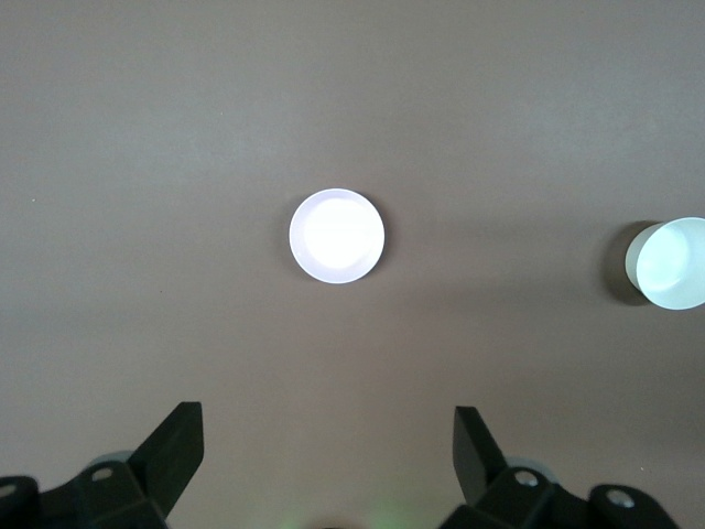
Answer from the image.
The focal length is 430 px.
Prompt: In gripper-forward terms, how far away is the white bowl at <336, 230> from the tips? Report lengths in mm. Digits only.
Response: 416

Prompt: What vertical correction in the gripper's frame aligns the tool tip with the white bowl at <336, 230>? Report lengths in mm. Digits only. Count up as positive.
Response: 77

